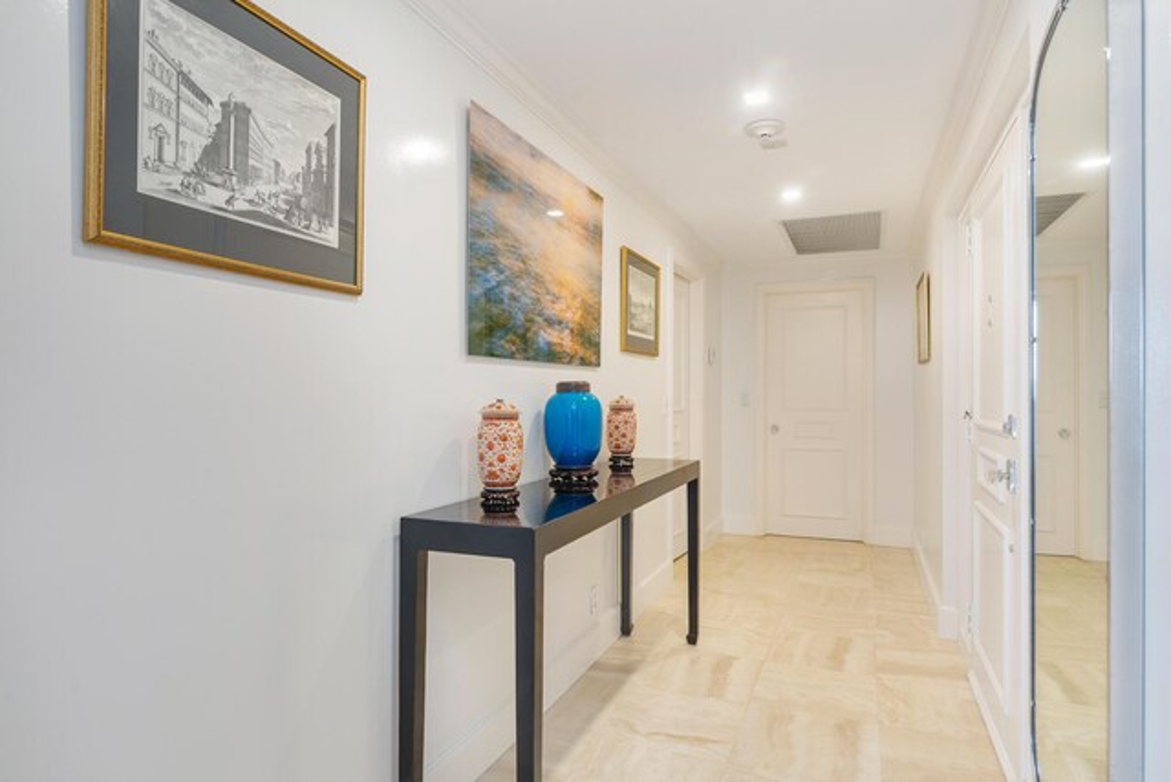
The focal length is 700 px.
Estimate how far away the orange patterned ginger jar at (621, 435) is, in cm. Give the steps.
Opposite edges: (621, 395), (621, 473)
Actual size ≈ 31.8 cm
Size in pixels = 473 − 395 = 78 px
Depth = focal length × actual size / size in pixels = 700 × 31.8 / 78 = 285.4 cm
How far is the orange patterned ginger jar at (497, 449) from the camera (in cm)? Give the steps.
Opposite edges: (500, 399), (500, 514)
Actual size ≈ 31.3 cm
Size in pixels = 514 − 399 = 115 px
Depth = focal length × actual size / size in pixels = 700 × 31.3 / 115 = 190.5 cm
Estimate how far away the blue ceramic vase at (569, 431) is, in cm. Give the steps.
Opposite edges: (573, 381), (573, 469)
Actual size ≈ 29.5 cm
Size in pixels = 469 − 381 = 88 px
Depth = focal length × actual size / size in pixels = 700 × 29.5 / 88 = 234.7 cm
